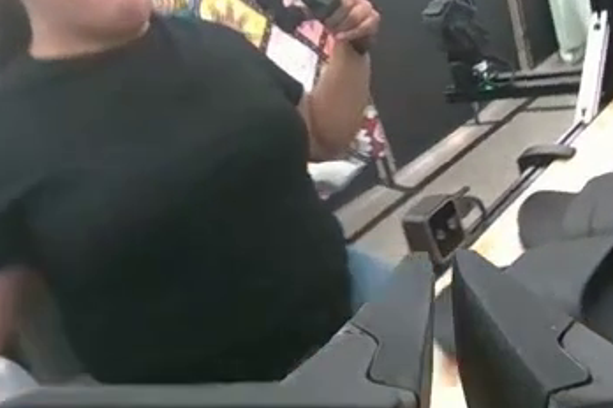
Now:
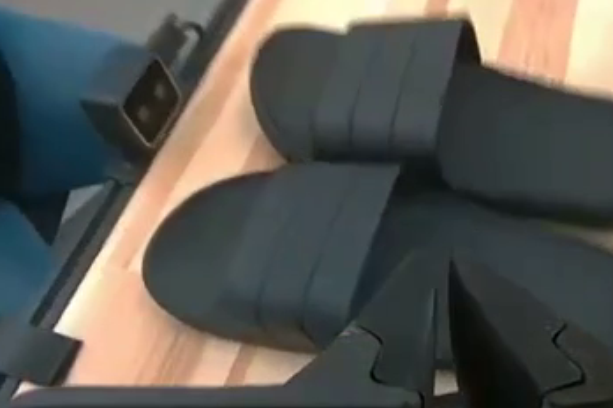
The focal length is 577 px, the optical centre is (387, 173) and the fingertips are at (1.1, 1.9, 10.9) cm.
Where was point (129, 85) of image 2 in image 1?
[433, 210]
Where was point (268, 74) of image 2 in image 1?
[529, 212]
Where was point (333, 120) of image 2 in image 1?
[576, 227]
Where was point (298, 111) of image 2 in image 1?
[549, 229]
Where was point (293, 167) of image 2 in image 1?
[531, 250]
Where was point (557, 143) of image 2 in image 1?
out of view
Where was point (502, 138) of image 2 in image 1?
out of view
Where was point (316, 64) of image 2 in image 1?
[563, 201]
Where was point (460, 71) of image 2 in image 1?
out of view
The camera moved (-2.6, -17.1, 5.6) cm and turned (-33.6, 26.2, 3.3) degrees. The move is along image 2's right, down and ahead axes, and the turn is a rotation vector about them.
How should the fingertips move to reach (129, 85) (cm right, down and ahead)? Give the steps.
Same point in image 1: (433, 210)
Lens distortion: small
Without the rotation = (433, 210) rotated by (33.6, -26.2, -3.3) degrees = (124, -173)
Parallax in y = -173 - 85 = -258 px
Pixels from centre = -173 - 173 = -346 px
Depth = (focal length · move down - pixels from centre · move ahead) / parallax = (577 · (-17.1) - (-346) · 5.6) / (-258) = (-9866.7 - (-1937.6)) / (-258) = -7929.1 / (-258) = 30.7 cm
Right of the camera ≈ -13.9 cm
Down from the camera ≈ -4.7 cm
Offset = (right, down, depth) - fingertips = (-13.9, -4.7, 30.7) - (1.1, 1.9, 10.9) = (-15.0, -6.6, 19.8) cm
Between the fingers? no
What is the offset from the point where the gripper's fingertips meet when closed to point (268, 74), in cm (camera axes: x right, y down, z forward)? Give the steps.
Same point in image 1: (529, 212)
Lens distortion: small
Without the rotation = (529, 212) rotated by (33.6, -26.2, -3.3) degrees = (244, -164)
Parallax in y = -164 - 74 = -238 px
Pixels from centre = -164 - 173 = -337 px
Depth = (focal length · move down - pixels from centre · move ahead) / parallax = (577 · (-17.1) - (-337) · 5.6) / (-238) = (-9866.7 - (-1887.2)) / (-238) = -7979.5 / (-238) = 33.5 cm
Right of the camera = (x - centre x) · depth / focal length = (268 - 387) · 33.5 / 577 = -6.9 cm
Down from the camera = (y - centre y) · depth / focal length = (74 - 173) · 33.5 / 577 = -5.7 cm
Offset = (right, down, depth) - fingertips = (-6.9, -5.7, 33.5) - (1.1, 1.9, 10.9) = (-8.0, -7.6, 22.6) cm
Between the fingers? no
